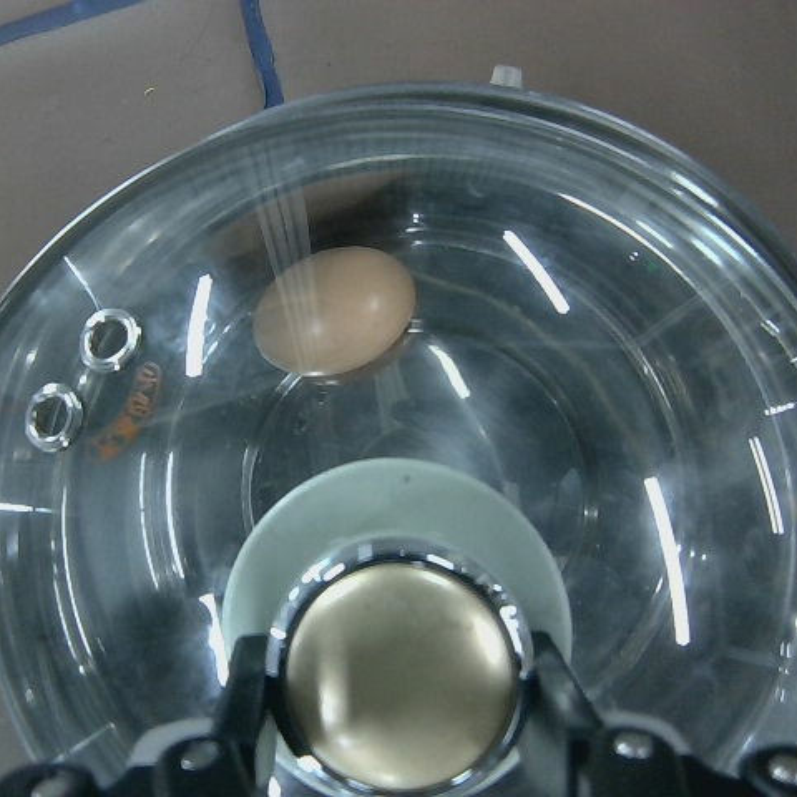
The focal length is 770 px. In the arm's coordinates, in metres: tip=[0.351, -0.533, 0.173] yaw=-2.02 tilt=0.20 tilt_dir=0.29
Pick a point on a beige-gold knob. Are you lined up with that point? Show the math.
Beige-gold knob: pixel (400, 669)
Spot straight below the gripper: (391, 682)
Offset right in the image ≈ 0.003 m
Offset up in the image ≈ 0.009 m
Image right, in the arm's axes = (cos(yaw), sin(yaw)) = (cos(-2.02), sin(-2.02)) = (-0.434, -0.901)
Image up, in the arm's axes = (-sin(yaw), cos(yaw)) = (0.901, -0.434)
Move = offset right · image right + offset up · image up = 0.003 · (-0.434, -0.901) + 0.009 · (0.901, -0.434) = (0.007, -0.007) m
New position = tip + move = (0.351, -0.533) + (0.007, -0.007) = (0.358, -0.540) m
Length of the move = √(0.007² + (-0.007)²) = 0.010 m
Lined up (within 0.02 m)? 0.010 < 0.02, so yes
